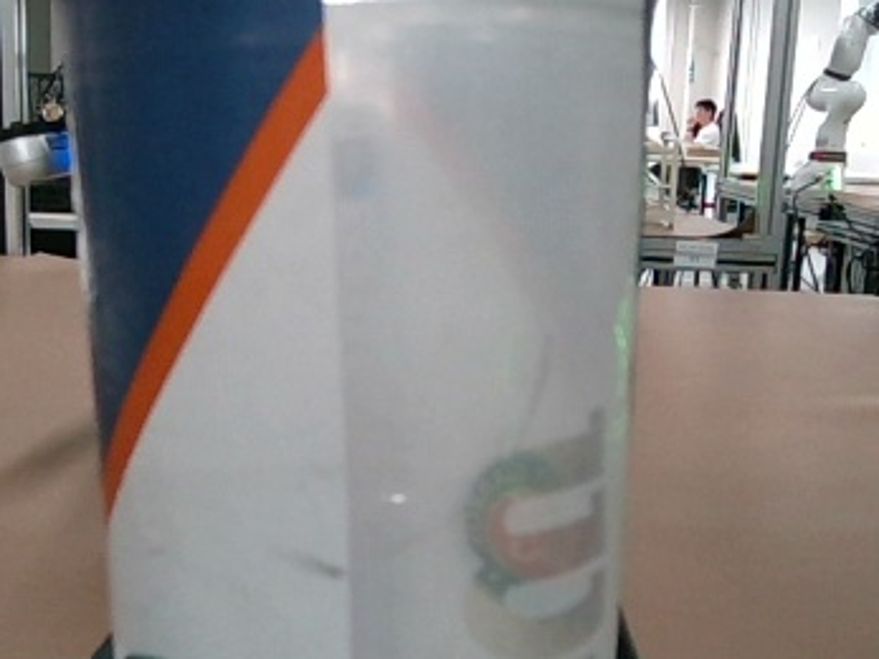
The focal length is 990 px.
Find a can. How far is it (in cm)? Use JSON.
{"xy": [353, 59], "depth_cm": 8.9}
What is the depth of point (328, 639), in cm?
9.9
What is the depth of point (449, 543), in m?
0.099
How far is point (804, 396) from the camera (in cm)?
72.9
